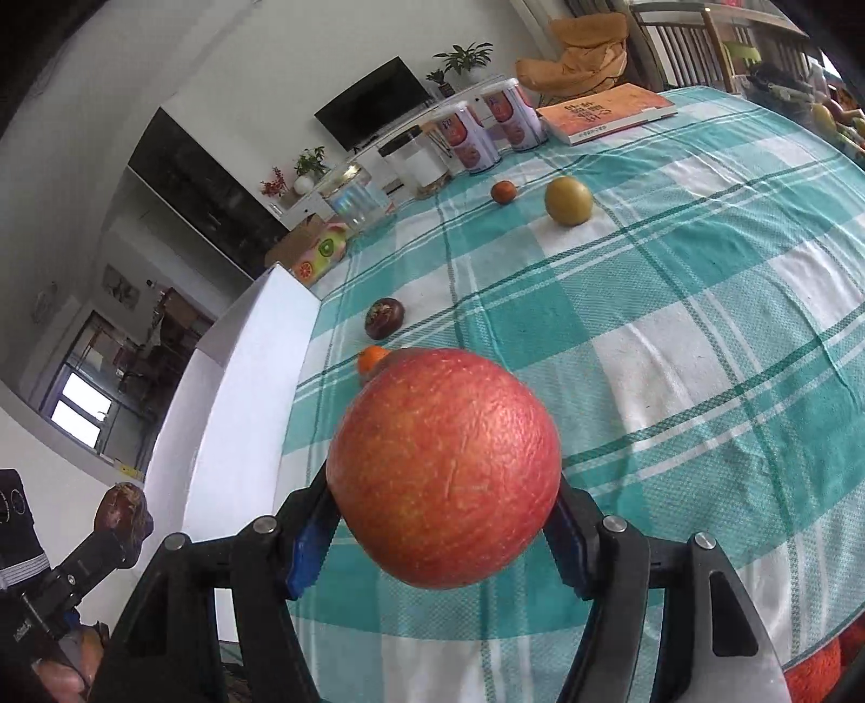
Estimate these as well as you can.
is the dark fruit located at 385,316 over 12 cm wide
No.

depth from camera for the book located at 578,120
36.0 cm.

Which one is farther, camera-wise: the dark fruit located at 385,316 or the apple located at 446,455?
The farther one is the dark fruit.

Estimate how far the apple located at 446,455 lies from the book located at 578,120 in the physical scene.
Roughly 53.3 cm.

